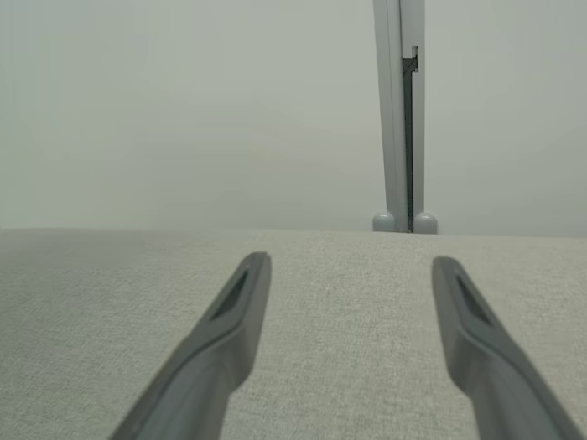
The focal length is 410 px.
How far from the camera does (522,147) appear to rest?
55.5 cm

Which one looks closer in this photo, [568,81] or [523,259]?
[523,259]

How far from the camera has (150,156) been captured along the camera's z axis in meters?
0.806

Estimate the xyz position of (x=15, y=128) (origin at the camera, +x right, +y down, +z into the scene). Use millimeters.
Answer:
(-549, -181, 895)

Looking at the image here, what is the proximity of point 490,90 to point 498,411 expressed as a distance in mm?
574

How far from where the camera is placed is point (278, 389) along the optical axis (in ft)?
0.775

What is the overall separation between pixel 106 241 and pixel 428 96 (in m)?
0.455

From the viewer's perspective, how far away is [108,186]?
0.880 m

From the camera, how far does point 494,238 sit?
36.9 centimetres

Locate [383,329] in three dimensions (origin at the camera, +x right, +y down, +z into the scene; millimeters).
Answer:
(60, 73, 264)

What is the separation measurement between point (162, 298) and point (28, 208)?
82.7 cm

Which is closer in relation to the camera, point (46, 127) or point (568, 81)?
point (568, 81)

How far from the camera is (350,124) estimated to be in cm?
63.6

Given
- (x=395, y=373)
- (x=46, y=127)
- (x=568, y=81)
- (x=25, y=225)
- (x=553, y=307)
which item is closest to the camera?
(x=395, y=373)

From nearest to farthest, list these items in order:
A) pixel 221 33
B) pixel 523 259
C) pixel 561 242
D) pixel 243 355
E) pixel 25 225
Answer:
pixel 243 355 < pixel 523 259 < pixel 561 242 < pixel 221 33 < pixel 25 225

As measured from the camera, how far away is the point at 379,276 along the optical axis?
323 mm

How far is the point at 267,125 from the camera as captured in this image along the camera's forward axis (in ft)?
2.252

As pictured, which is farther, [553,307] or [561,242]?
[561,242]

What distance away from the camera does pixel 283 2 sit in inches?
23.30

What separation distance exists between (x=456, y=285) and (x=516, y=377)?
2.7 cm

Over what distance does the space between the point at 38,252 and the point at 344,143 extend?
16.83 inches

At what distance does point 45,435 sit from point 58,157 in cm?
77.0

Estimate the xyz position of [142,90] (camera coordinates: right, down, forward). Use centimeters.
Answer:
(-25.0, -21.8, 74.1)
